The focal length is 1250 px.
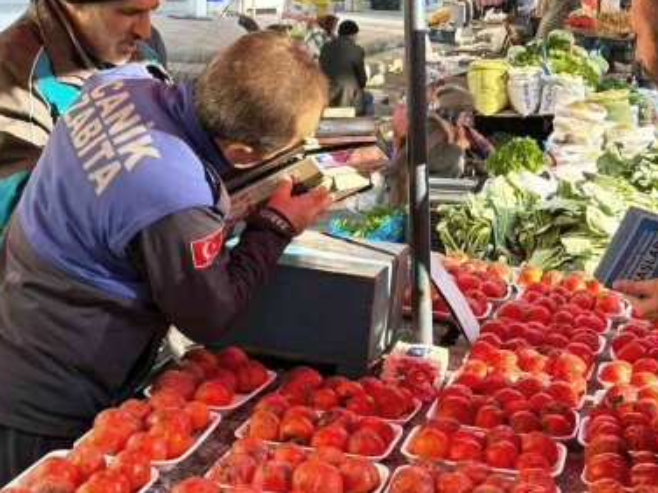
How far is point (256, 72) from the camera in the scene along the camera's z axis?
2991mm

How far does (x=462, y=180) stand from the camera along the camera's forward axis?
7.50 m

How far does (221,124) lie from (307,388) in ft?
2.49

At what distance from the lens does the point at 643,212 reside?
10.4 ft

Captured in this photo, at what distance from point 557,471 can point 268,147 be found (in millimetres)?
1053

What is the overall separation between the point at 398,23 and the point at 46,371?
1096 inches

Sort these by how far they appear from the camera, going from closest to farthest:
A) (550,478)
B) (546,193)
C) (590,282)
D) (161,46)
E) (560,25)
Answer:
(550,478), (590,282), (546,193), (161,46), (560,25)

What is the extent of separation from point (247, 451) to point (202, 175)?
0.65 m

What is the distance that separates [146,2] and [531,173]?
12.2ft

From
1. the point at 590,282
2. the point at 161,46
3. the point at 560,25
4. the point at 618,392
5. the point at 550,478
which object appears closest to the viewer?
the point at 550,478

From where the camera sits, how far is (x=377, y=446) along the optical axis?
119 inches

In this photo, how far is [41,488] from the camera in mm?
2662

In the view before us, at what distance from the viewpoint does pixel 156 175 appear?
2893 mm

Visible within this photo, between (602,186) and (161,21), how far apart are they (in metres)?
18.4

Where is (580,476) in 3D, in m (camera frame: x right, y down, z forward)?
(0.61, 0.56, 3.00)

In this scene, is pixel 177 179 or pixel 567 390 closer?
pixel 177 179

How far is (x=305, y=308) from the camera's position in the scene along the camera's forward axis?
3.53 m

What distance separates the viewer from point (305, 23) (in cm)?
1646

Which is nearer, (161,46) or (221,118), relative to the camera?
(221,118)

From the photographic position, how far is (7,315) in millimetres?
3186

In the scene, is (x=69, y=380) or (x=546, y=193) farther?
(x=546, y=193)

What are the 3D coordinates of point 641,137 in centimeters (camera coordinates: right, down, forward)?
(234, -82, 923)

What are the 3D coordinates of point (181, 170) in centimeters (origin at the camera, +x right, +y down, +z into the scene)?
(-34, -18, 291)
